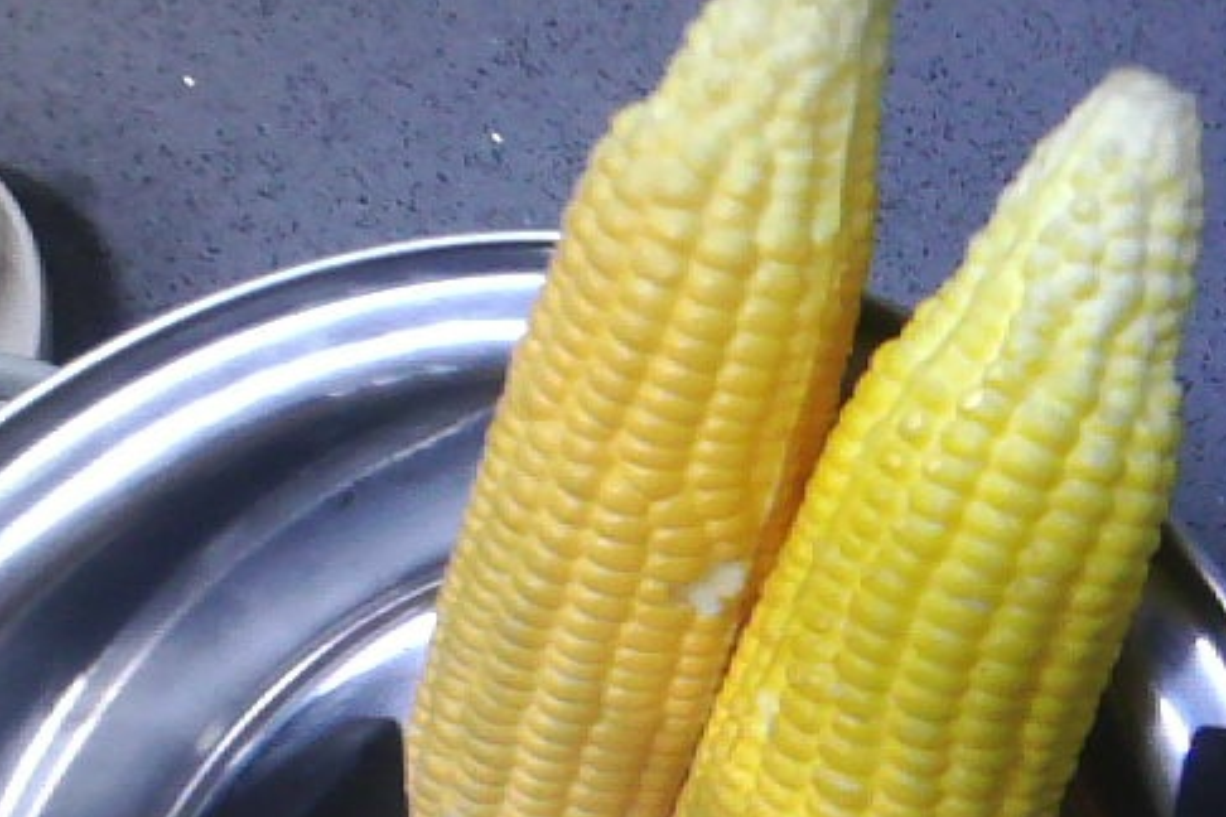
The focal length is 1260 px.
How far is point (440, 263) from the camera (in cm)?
19.1
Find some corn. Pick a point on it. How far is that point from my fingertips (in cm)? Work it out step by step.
Where the fingertips would meet: at (800, 816), depth ~ 12.0 cm
Corn: at (927, 654), depth ~ 13.0 cm
Ahead = object depth - fingertip depth = 13.0 - 12.0 = 1.0 cm
Right of the fingertips ~ 1.3 cm
Down from the fingertips ~ -1.4 cm
Distance = sqrt(ahead**2 + right**2 + down**2) = sqrt(1.0**2 + 1.3**2 + (-1.4)**2) = 2.2 cm
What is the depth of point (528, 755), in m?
0.177
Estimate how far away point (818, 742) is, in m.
0.137
